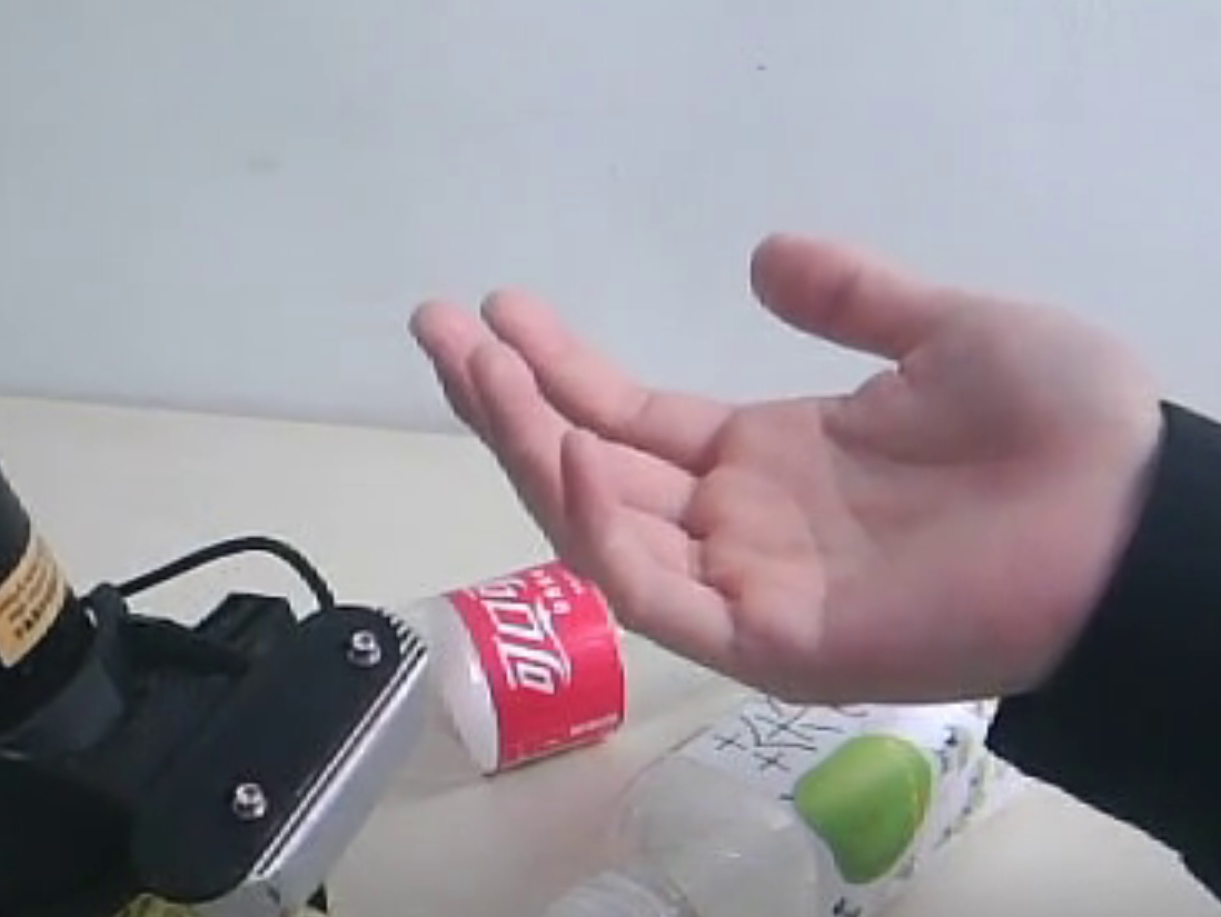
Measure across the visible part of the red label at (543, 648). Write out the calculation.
Actual span ≈ 6.3 cm
Edges: (520, 571), (573, 746)
Span in pixels = √((573 − 520)² + (746 − 571)²) = 183 px
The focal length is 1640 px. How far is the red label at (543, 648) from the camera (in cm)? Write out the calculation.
Depth = focal length × actual span ÷ span in pixels = 1640 × 6.3 ÷ 183 = 56.5 cm
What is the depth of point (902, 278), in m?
0.332
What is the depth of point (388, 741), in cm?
36.0
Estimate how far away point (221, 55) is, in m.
0.747
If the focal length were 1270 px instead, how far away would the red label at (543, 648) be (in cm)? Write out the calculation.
Depth = focal length × actual span ÷ span in pixels = 1270 × 6.3 ÷ 183 = 43.7 cm
